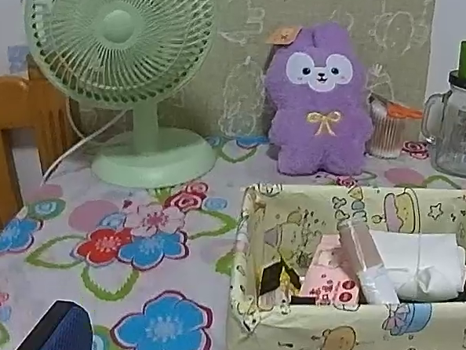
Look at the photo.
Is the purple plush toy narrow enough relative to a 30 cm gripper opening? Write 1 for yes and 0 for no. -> 1
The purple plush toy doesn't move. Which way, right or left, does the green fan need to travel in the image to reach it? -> Right
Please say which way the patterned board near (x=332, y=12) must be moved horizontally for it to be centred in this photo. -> Left
